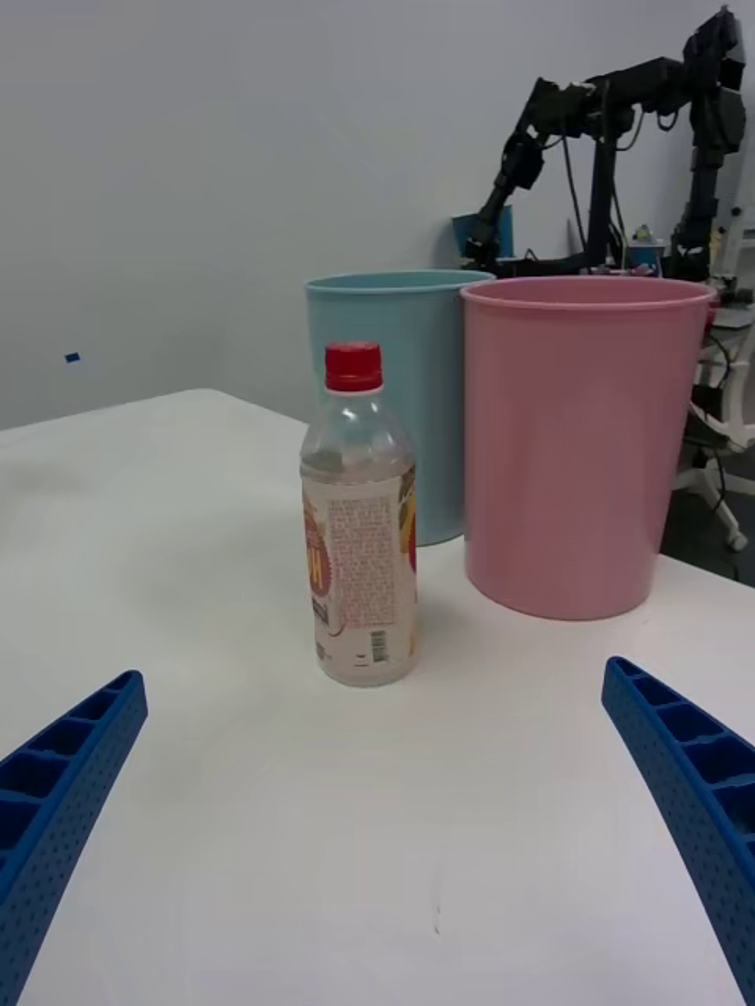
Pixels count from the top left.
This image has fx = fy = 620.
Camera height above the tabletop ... 0.273 meters.
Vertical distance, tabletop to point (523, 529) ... 0.068 meters.
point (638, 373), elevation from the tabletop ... 0.180 meters.
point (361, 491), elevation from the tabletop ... 0.135 meters.
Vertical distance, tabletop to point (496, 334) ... 0.200 meters.
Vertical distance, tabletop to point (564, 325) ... 0.208 meters.
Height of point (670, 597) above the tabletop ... 0.000 meters.
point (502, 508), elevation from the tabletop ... 0.079 meters.
